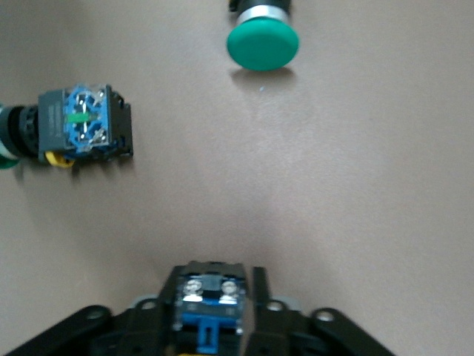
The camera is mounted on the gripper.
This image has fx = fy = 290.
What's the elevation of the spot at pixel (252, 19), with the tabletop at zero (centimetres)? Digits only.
3.3
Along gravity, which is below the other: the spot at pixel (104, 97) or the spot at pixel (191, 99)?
spot at pixel (191, 99)
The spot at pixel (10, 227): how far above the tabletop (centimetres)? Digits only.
0.0
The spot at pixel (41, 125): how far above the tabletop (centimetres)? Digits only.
3.1
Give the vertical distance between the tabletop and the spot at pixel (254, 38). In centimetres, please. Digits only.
3.2
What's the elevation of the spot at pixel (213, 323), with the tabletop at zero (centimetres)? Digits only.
4.7
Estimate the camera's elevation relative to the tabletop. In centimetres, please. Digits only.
16.6
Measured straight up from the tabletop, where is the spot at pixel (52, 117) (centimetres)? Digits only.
3.1
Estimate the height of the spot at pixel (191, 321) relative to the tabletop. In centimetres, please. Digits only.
4.6
